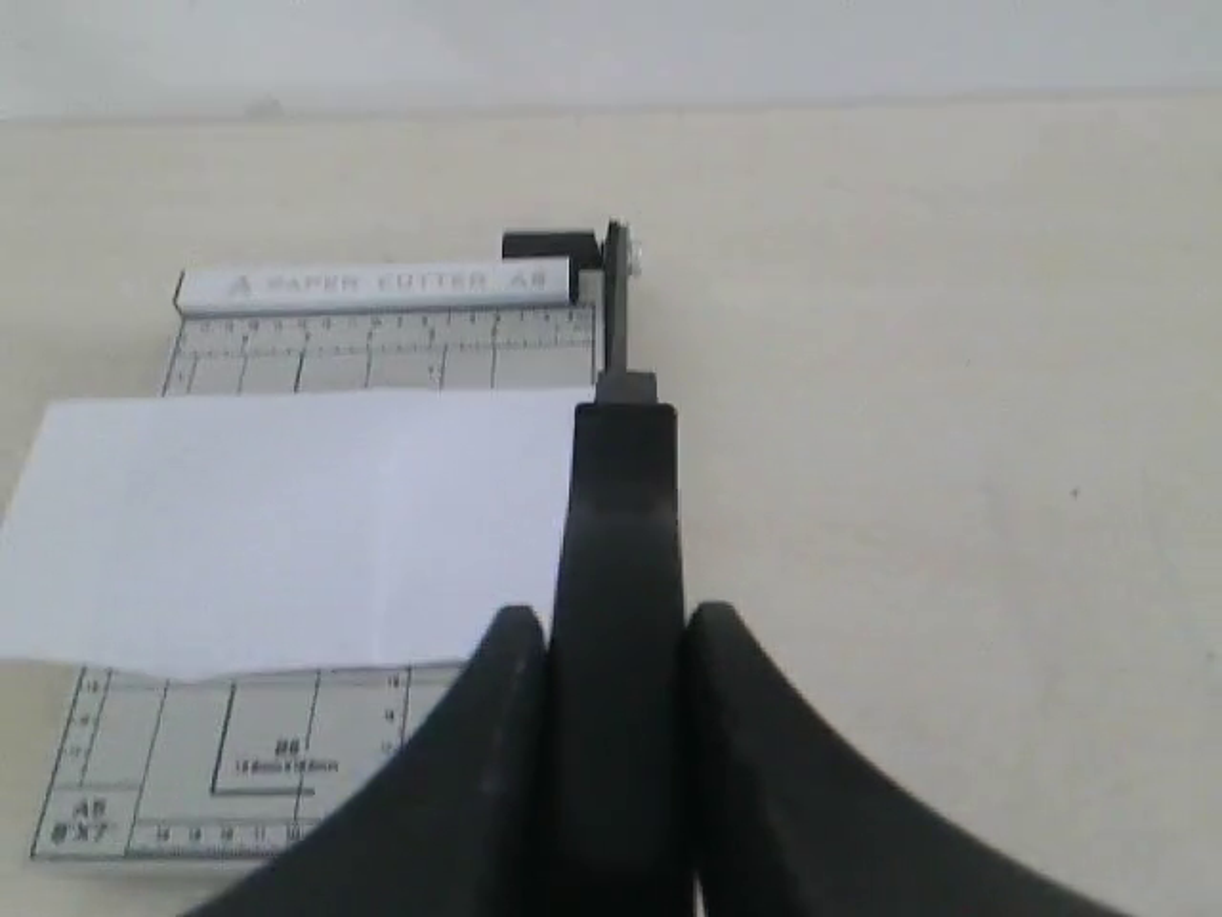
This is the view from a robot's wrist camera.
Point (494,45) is 1.5 in above the table.
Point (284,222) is 0.0 in above the table.
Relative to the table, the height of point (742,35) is 1.6 in.
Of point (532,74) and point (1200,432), point (1200,432) is lower.
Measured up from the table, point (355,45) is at 1.6 in.
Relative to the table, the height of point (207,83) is 0.8 in.
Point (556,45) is 1.5 in above the table.
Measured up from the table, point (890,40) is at 1.4 in.
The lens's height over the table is 13.4 in.
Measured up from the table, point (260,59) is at 1.3 in.
